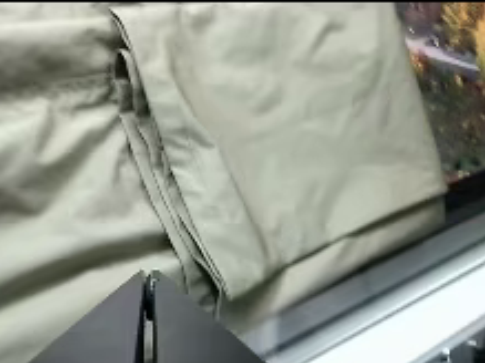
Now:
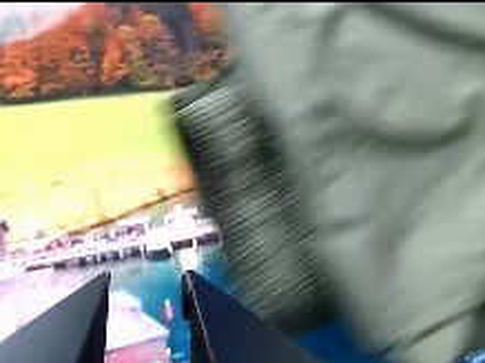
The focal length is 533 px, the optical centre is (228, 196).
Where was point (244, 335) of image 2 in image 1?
on the gripper
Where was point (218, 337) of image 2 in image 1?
on the gripper
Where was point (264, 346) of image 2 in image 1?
on the gripper
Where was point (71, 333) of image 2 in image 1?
on the gripper
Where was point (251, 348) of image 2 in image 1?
on the gripper
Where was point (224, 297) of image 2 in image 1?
on the gripper
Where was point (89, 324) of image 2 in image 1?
on the gripper
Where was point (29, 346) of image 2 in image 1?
on the gripper
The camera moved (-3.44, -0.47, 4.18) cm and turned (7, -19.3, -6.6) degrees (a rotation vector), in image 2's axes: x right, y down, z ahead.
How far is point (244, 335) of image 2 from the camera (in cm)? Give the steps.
In image 1: it moves with the camera, so can't triangulate
Depth by eye ≈ 11.6 cm
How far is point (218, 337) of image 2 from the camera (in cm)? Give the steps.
In image 1: it moves with the camera, so can't triangulate
Depth by eye ≈ 11.8 cm
